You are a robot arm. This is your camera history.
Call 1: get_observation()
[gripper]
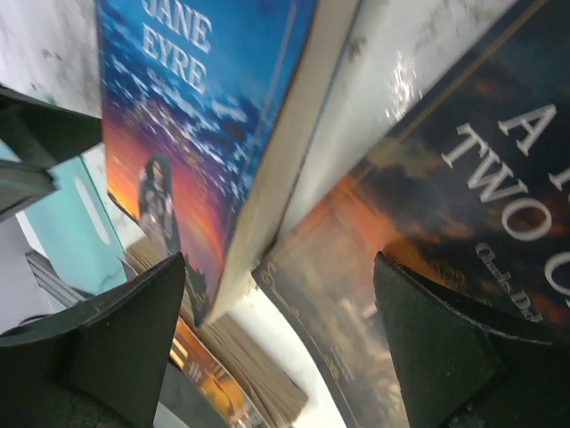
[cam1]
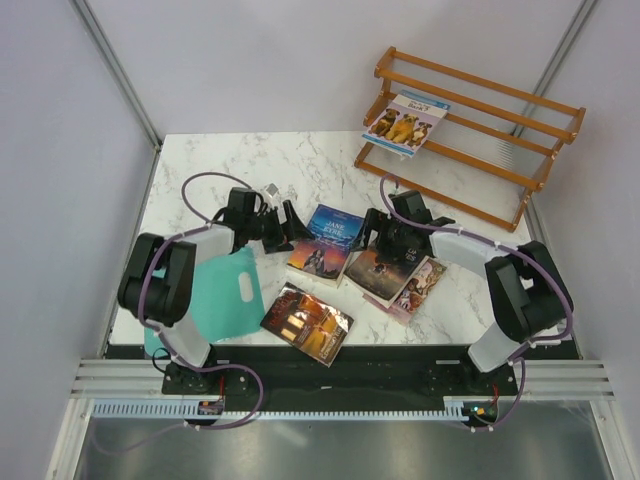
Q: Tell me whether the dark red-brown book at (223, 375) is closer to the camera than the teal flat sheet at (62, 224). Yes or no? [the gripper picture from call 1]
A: yes
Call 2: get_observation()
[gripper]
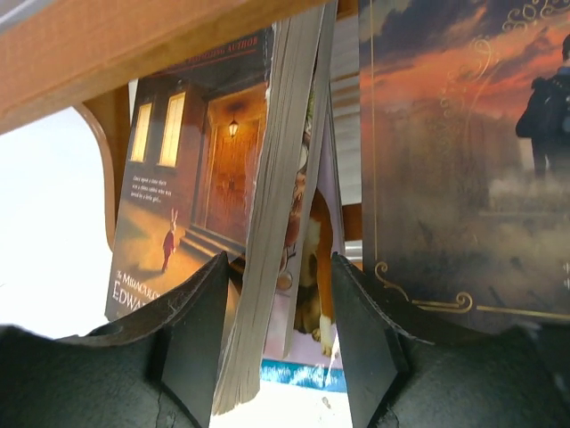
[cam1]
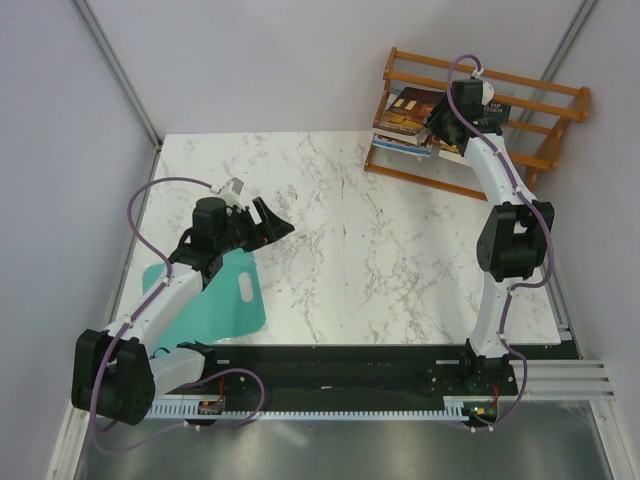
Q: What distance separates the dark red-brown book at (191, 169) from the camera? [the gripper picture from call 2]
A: 0.186 meters
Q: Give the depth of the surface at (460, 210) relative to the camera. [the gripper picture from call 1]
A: 0.120 meters
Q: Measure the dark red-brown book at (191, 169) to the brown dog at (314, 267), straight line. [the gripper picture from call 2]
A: 0.083 meters
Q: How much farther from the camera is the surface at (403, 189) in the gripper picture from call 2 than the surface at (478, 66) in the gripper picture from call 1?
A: 0.027 meters
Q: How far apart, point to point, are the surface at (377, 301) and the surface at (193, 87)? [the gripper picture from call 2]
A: 0.154 meters
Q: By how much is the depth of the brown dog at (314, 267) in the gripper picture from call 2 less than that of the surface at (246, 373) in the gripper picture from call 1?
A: 0.090 meters
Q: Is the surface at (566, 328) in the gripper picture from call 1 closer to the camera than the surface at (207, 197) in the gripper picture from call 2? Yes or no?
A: yes
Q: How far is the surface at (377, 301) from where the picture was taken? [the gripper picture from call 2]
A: 0.093 meters
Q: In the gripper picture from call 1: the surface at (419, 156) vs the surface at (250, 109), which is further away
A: the surface at (250, 109)
